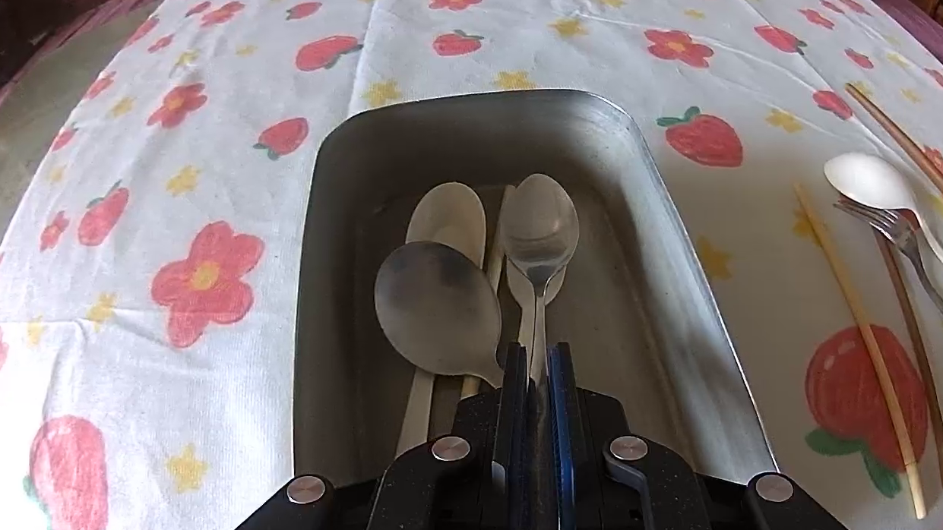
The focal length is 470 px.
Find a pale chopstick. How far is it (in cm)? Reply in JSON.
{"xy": [811, 216], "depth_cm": 22.6}
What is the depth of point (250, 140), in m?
0.241
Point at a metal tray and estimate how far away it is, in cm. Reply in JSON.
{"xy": [638, 319], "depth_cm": 18.4}
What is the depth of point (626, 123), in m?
0.177
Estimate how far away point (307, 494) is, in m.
0.064
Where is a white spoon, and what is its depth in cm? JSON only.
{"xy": [862, 178], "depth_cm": 22.6}
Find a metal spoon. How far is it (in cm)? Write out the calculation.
Position in the image: (435, 305)
Edge pixels: (434, 242), (440, 374)
Span in the image = sqrt((440 - 434)^2 + (374 - 242)^2) = 132 px
Real span ≈ 4.6 cm
Distance from the camera = focal length * real span / span in the image = 470 * 4.6 / 132 = 16.4 cm
